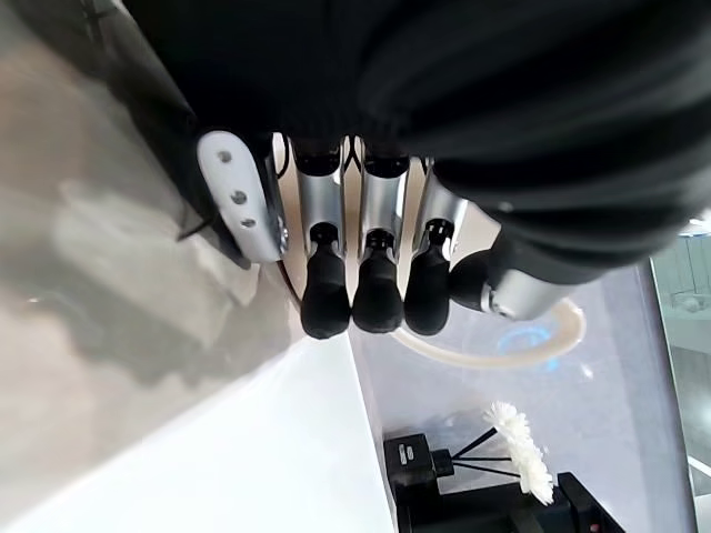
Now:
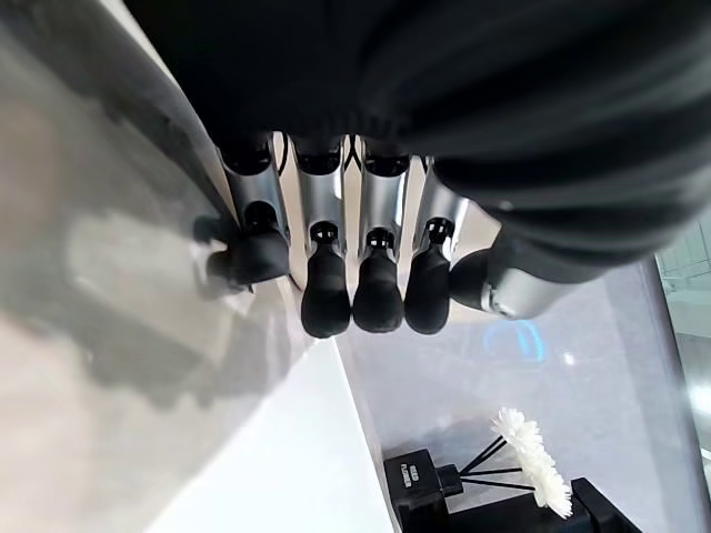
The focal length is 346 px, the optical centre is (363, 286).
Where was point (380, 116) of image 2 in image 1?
on the gripper
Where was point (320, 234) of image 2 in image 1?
moved
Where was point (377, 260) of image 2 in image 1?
moved
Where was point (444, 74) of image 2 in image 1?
on the gripper
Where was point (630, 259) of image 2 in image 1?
on the gripper
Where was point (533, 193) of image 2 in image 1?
on the gripper
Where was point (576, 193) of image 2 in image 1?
on the gripper
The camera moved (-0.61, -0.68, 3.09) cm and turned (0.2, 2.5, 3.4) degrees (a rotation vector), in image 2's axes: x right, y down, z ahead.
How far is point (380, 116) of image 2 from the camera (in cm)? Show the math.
Match in image 1: it moves with the camera, so can't triangulate
Depth ≈ 7.0 cm
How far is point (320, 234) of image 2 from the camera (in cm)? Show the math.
Match in image 1: it moved, so can't triangulate
Depth ≈ 13.0 cm
